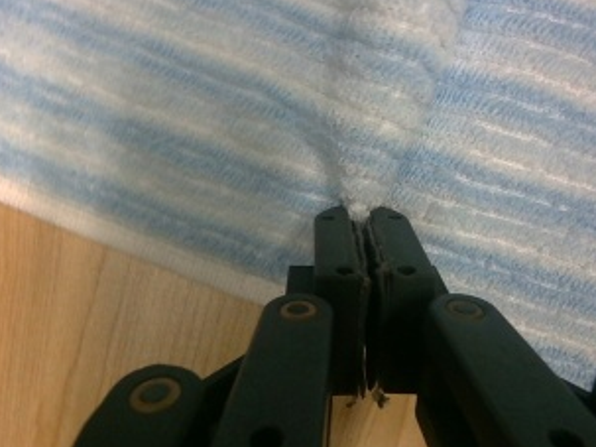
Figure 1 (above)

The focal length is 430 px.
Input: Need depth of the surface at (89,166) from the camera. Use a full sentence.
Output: The z-distance from the camera to the surface at (89,166) is 12.1 cm.
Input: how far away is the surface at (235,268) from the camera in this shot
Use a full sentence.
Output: From the lens, the surface at (235,268) is about 12.0 cm away.
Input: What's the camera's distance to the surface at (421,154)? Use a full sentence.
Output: The distance between the lens and the surface at (421,154) is 10.7 cm.
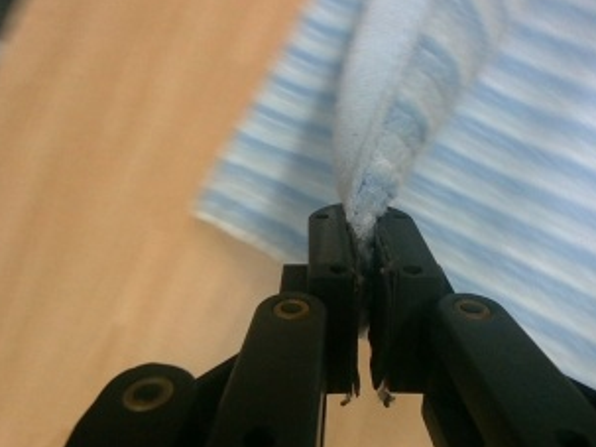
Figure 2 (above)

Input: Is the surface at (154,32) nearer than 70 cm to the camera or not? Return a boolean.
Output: True
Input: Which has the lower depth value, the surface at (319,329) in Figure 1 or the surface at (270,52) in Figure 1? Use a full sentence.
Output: Of the surface at (319,329) in Figure 1 and the surface at (270,52) in Figure 1, nearest the camera position is the surface at (319,329) in Figure 1.
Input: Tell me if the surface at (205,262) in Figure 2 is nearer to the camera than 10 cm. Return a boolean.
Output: False
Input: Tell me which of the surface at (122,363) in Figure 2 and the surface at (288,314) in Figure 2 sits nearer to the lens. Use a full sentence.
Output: For the surface at (122,363) in Figure 2 versus the surface at (288,314) in Figure 2, closer to the camera is the surface at (288,314) in Figure 2.
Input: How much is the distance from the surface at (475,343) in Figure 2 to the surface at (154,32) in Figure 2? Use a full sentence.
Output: In the real scene, the surface at (475,343) in Figure 2 and the surface at (154,32) in Figure 2 are separated by 29.5 cm, point to point.
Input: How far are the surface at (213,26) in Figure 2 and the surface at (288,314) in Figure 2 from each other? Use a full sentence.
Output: The distance separating the surface at (213,26) in Figure 2 and the surface at (288,314) in Figure 2 is roughly 25.0 cm.
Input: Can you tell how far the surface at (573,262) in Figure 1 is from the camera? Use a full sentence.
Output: From the look of it, the surface at (573,262) in Figure 1 is 10.6 cm from the camera.
